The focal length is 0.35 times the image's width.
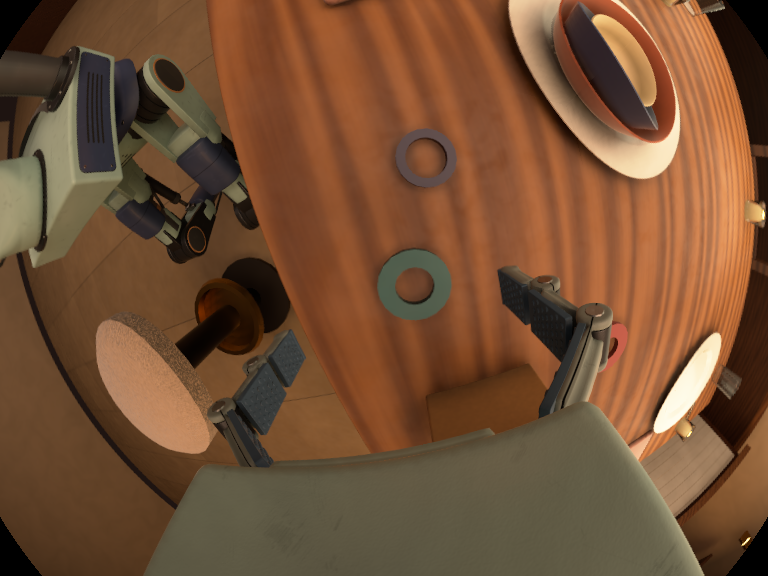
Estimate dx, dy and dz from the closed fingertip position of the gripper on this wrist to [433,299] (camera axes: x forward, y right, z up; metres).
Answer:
(0.077, 0.038, 0.008)

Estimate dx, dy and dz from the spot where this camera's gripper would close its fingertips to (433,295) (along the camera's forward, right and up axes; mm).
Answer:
(75, 38, 12)

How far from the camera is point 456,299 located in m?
0.25

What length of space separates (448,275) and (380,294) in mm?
64

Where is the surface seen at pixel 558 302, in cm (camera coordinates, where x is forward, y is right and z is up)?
(9.9, 7.5, -0.6)

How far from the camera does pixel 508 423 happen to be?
212 millimetres

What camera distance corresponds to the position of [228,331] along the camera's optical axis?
82.3 centimetres

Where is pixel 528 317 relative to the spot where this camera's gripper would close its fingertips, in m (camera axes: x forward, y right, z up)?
(-0.039, 0.070, 0.003)

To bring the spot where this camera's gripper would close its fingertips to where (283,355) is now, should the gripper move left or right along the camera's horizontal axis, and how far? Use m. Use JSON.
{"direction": "left", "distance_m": 0.069}

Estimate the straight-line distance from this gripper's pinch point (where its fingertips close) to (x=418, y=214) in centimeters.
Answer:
10.5

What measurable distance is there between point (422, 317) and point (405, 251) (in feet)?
0.21

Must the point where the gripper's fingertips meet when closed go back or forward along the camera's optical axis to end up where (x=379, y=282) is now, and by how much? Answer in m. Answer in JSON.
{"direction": "forward", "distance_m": 0.073}

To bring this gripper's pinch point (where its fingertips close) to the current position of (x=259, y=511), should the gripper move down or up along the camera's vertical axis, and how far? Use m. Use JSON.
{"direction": "down", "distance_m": 0.023}

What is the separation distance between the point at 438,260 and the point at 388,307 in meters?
0.06

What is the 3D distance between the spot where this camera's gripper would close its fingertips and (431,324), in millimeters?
104

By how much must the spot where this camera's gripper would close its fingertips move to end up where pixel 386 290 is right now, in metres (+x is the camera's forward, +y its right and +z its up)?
(0.075, -0.005, 0.017)

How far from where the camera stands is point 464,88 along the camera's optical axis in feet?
0.62

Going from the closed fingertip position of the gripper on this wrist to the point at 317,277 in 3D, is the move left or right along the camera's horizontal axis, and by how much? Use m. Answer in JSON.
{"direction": "left", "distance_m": 0.070}

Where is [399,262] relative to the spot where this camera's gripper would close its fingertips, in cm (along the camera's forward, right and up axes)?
(6.6, 0.6, 4.1)

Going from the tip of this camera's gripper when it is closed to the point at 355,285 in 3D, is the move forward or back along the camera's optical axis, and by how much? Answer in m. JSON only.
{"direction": "forward", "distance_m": 0.083}
